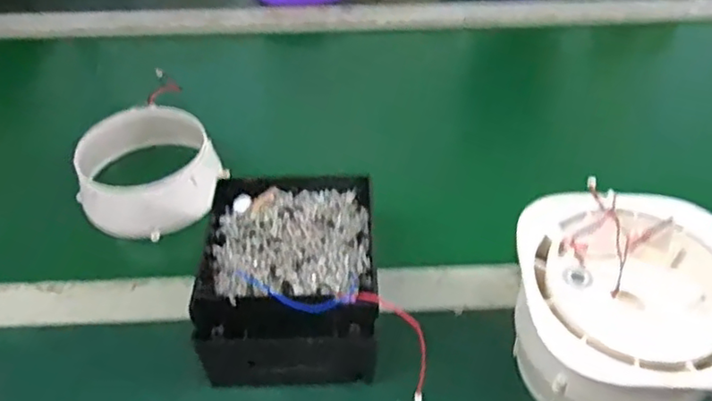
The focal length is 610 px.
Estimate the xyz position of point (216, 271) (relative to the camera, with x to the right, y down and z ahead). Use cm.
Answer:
(-9.6, 4.9, 41.8)

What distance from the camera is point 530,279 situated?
362mm

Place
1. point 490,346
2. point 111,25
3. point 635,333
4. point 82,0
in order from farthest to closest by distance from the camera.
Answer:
point 82,0 > point 111,25 > point 490,346 > point 635,333

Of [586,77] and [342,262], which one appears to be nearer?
[342,262]

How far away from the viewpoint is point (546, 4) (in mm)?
796

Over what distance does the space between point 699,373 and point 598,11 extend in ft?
1.961

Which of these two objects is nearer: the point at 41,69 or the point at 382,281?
the point at 382,281

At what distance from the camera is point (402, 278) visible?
1.556 feet

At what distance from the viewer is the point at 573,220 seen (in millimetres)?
400

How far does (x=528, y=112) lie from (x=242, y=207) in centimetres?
82.8

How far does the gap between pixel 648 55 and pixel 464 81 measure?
321 mm

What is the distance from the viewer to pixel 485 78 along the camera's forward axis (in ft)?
3.740

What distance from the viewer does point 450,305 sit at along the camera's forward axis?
1.519 feet

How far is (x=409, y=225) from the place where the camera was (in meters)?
1.240

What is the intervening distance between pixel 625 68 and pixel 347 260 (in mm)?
873

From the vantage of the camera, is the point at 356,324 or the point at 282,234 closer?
the point at 356,324

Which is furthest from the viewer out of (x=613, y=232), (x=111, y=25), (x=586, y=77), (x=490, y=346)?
(x=586, y=77)

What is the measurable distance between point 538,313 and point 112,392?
0.948ft

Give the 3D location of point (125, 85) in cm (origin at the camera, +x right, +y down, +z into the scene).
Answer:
(-36.4, -18.1, 96.1)

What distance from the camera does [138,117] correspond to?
0.570 m

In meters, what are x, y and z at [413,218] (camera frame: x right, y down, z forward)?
(0.119, 0.038, 1.242)

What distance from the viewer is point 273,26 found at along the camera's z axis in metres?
0.786

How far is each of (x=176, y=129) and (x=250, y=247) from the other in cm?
23.1
